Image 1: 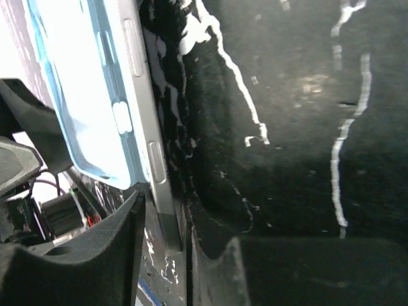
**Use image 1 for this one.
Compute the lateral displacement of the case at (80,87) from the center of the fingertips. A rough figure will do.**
left by 60 mm

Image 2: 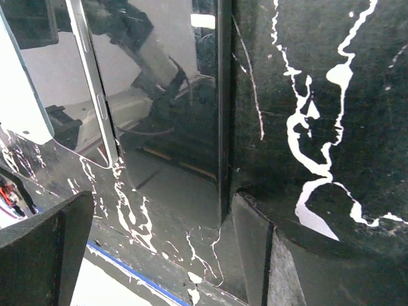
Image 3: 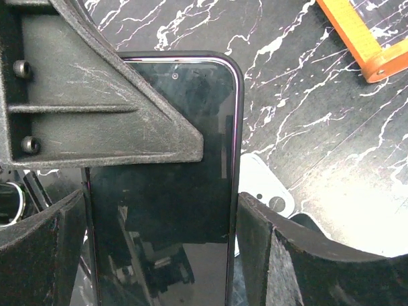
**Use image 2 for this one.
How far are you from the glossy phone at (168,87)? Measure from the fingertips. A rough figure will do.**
approximately 55 mm

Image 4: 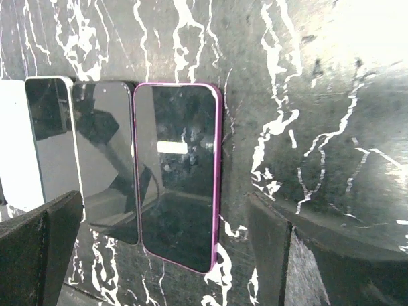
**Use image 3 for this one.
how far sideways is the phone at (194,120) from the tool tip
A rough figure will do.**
right by 16 mm

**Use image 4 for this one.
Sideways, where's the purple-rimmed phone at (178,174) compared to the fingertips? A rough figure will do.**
right by 9 mm

